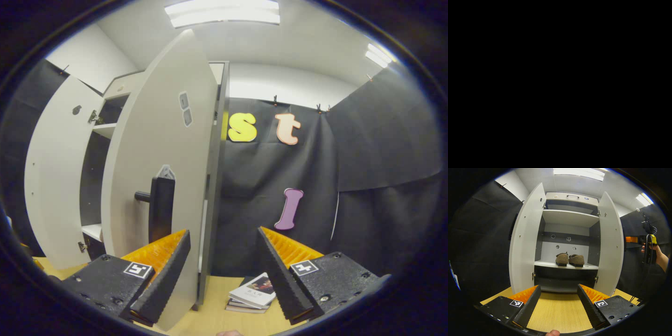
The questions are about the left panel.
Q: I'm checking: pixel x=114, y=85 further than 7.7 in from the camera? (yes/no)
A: Yes.
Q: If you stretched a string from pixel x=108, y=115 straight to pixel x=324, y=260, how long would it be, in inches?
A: 30
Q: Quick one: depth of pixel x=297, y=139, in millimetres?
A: 857
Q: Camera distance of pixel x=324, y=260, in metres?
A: 0.06
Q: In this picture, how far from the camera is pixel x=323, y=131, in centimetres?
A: 84
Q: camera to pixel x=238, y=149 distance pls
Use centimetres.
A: 86
